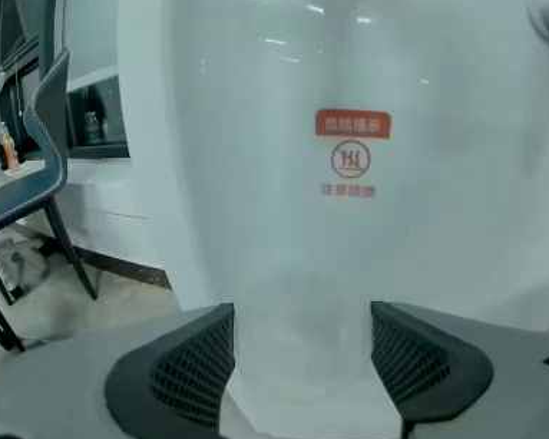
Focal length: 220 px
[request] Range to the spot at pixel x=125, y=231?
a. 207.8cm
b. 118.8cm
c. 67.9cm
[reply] c
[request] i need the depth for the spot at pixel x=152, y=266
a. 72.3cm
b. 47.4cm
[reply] a
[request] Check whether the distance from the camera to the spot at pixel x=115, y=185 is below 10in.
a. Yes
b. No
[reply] b
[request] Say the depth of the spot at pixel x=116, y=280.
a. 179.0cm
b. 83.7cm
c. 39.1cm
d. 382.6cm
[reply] b
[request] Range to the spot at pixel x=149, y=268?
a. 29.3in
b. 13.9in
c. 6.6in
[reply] a
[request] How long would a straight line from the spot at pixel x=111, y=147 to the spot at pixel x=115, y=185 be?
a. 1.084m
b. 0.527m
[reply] b
